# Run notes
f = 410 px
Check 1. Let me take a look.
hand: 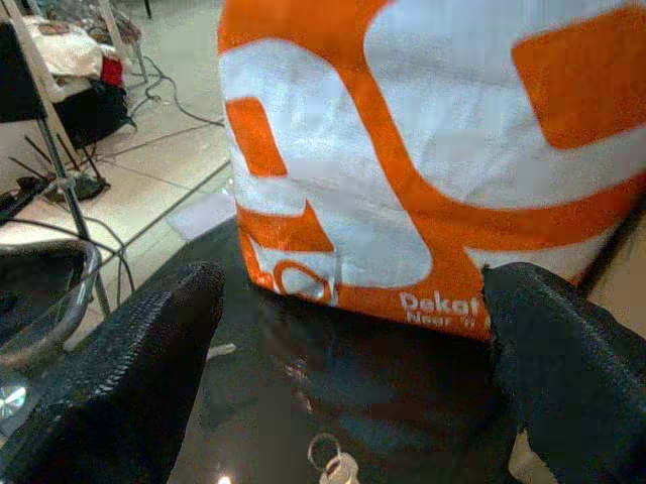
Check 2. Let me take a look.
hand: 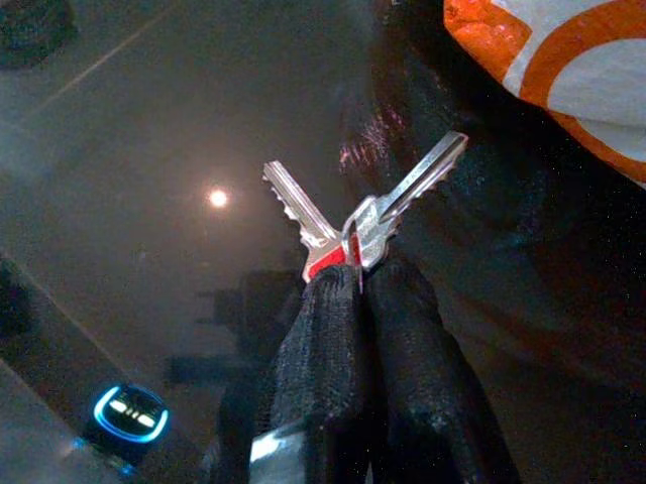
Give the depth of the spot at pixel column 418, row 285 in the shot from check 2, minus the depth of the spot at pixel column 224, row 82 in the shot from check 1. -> -0.216 m
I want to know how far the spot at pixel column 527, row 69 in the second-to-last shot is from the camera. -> approximately 0.183 m
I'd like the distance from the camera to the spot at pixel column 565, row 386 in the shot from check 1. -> approximately 0.071 m
